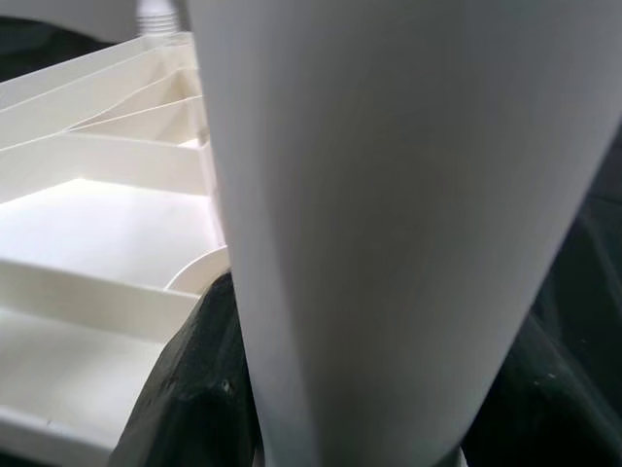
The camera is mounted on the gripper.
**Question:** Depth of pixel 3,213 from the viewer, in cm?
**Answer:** Around 23.1 cm.

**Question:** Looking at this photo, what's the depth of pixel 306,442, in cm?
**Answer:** It's about 6.0 cm away.

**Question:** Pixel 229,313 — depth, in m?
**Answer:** I'd estimate 0.064 m.

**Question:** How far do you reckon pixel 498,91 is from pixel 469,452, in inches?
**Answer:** roughly 2.1 in

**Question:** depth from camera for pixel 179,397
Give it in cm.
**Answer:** About 5.5 cm.

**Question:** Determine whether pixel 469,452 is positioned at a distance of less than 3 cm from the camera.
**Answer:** No.

